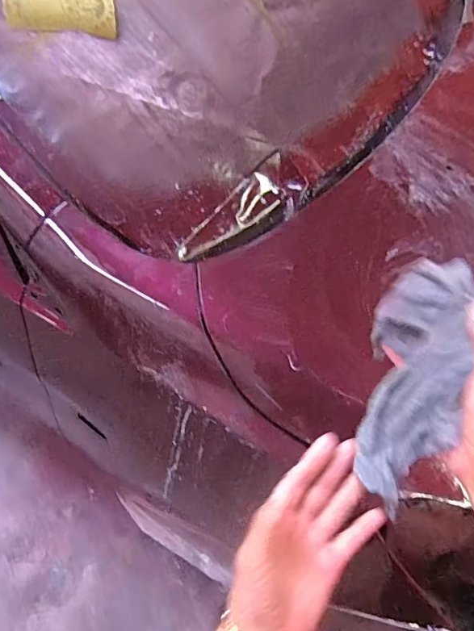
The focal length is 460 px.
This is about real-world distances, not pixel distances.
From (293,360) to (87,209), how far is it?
32.8cm

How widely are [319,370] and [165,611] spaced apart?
1034 mm

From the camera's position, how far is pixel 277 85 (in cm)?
77.5

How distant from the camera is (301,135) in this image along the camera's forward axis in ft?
2.544

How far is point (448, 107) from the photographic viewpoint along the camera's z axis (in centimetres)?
85.8

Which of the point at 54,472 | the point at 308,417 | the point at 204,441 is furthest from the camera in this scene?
the point at 54,472

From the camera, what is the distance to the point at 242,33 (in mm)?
755

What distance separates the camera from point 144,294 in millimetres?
579

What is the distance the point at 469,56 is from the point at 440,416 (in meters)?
0.861

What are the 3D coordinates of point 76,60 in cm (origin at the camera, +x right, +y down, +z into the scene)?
(-20.5, -31.9, 59.9)

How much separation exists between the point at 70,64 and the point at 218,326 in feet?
1.239

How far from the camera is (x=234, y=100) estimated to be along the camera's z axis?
0.710m

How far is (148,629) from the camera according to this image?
1.159 meters

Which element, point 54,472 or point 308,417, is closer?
point 308,417

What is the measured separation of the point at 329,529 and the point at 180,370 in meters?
0.276

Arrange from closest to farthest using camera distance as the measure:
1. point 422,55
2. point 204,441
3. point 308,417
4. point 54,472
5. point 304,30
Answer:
point 308,417, point 204,441, point 304,30, point 422,55, point 54,472

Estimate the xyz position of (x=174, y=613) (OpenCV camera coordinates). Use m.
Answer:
(-0.176, 0.838, 1.193)

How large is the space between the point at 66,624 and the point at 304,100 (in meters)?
1.355

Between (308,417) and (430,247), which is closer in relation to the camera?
(308,417)

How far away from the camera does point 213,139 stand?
2.222 feet

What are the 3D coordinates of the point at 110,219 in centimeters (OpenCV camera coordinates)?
(-16.9, -12.4, 60.8)

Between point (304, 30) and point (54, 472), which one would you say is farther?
point (54, 472)

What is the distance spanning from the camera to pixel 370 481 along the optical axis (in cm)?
40.6
